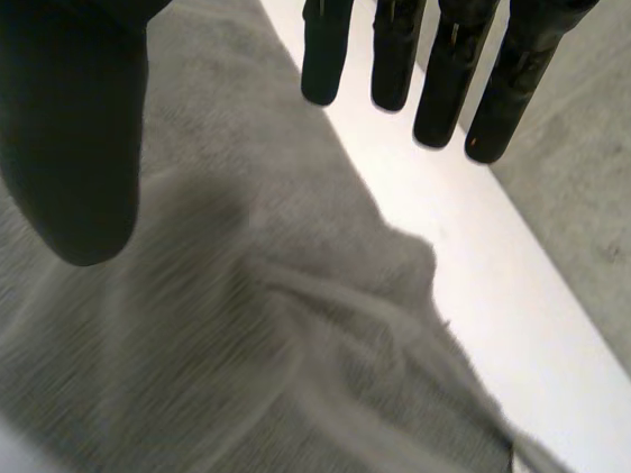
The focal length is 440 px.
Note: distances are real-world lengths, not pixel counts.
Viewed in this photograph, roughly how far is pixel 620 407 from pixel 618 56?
440 millimetres

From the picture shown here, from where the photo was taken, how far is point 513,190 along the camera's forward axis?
67.0 centimetres

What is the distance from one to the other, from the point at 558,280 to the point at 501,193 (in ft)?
0.487

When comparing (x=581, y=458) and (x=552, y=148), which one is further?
(x=552, y=148)

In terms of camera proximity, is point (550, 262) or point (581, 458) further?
point (550, 262)

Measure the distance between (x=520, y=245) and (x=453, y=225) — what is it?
14.4 centimetres

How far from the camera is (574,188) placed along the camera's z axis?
61.1 centimetres

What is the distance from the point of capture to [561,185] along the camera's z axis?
2.039 feet

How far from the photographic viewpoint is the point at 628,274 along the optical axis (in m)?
0.574

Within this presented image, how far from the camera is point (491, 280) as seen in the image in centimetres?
51.3

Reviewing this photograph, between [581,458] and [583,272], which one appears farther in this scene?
[583,272]

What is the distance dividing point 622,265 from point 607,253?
2.3 centimetres

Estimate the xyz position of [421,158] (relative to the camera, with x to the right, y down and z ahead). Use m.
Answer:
(0.139, -0.101, 0.576)

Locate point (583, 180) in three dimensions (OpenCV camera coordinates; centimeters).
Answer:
(36.9, -7.7, 60.3)

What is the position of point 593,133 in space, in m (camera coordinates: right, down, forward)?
(0.376, -0.140, 0.589)

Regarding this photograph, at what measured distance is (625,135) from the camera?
562mm

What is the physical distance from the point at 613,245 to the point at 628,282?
0.167ft

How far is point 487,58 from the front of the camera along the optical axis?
67.3cm

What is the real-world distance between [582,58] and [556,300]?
329 millimetres

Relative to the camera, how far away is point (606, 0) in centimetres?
56.4

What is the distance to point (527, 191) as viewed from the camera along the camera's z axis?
65.6 centimetres
